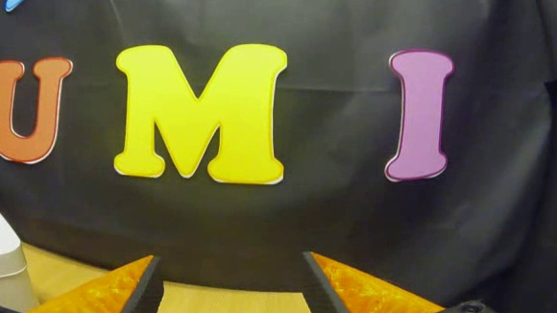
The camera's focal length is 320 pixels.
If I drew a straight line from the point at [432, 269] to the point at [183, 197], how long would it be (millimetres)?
672
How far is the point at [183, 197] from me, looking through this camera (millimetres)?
611
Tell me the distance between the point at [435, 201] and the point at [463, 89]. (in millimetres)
298
